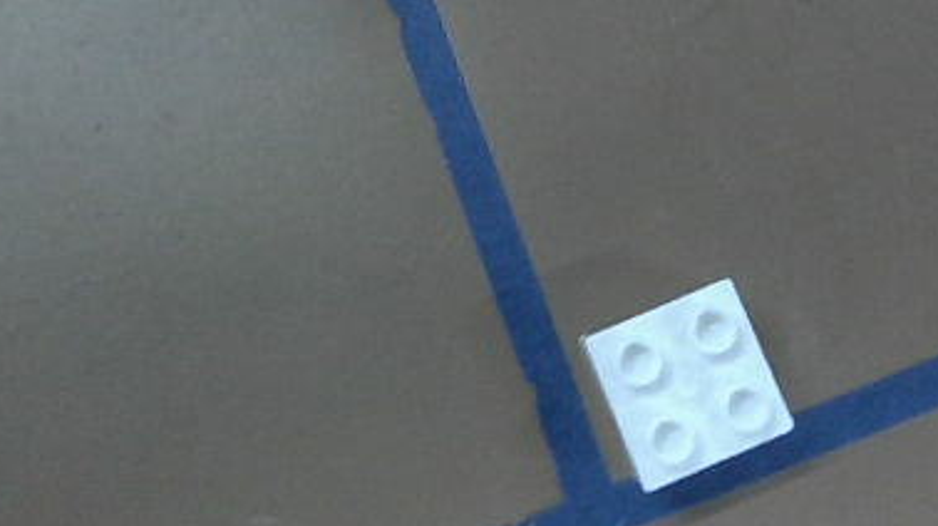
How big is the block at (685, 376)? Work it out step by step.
Physical size ≈ 3.1 cm
Opposite edges: (657, 309), (720, 460)
Size in the image = sqrt((720 - 657)^2 + (460 - 309)^2) = 164 px
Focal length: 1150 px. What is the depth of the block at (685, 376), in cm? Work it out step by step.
Distance = focal length * physical size / size in the image = 1150 * 3.1 / 164 = 21.7 cm
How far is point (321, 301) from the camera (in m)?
0.25
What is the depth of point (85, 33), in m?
0.26
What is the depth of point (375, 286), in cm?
24.8
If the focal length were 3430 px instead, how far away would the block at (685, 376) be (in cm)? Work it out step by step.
Distance = focal length * physical size / size in the image = 3430 * 3.1 / 164 = 64.8 cm
